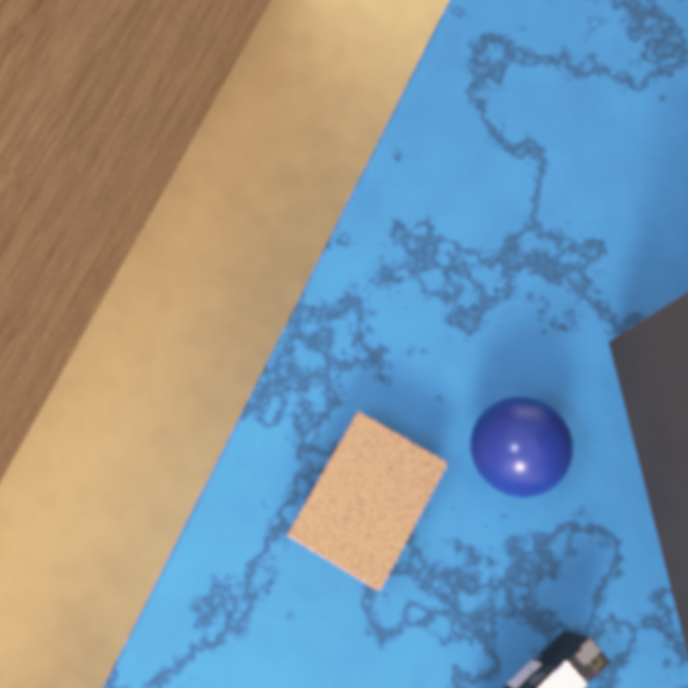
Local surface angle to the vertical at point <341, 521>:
90 deg
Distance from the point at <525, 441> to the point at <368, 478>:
104mm
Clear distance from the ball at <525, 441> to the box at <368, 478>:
17mm
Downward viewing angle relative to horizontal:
77 deg
